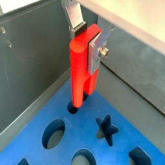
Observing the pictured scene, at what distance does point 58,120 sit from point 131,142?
0.140 meters

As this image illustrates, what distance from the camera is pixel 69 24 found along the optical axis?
0.123m

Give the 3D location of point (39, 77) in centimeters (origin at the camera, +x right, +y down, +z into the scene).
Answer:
(-10.2, -0.9, 25.0)

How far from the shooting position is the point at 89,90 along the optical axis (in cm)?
19.0

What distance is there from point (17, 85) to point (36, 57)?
62 millimetres

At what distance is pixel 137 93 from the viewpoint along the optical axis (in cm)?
29.8

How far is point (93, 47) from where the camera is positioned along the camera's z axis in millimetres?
114

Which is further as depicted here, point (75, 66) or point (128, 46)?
point (128, 46)

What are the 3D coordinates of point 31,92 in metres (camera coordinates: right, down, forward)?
(-0.120, 0.019, 0.246)

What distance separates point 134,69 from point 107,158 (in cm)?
21.2

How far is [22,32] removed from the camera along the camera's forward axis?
191 millimetres

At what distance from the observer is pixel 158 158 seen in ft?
0.572

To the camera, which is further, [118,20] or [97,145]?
[97,145]

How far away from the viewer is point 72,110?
0.745 feet

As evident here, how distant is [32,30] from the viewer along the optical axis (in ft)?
0.667

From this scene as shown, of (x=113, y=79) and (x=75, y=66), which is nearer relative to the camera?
(x=75, y=66)

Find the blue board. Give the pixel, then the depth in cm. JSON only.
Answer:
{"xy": [128, 129], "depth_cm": 19.5}

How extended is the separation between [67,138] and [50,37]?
0.174m
